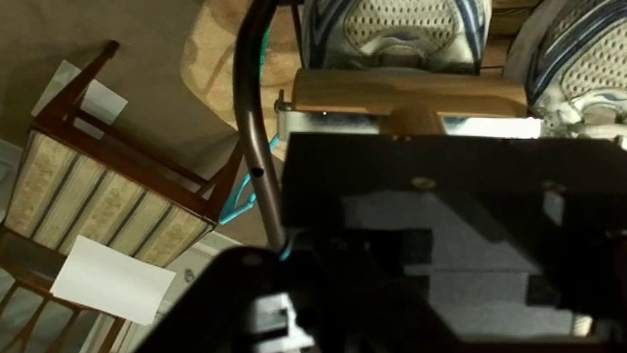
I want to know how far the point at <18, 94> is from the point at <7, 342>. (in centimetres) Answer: About 78.3 cm apart.
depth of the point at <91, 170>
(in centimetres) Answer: 141.3 cm.
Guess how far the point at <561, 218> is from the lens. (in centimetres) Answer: About 12.2 cm.
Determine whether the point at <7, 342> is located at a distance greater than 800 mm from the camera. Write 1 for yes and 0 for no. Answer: 1
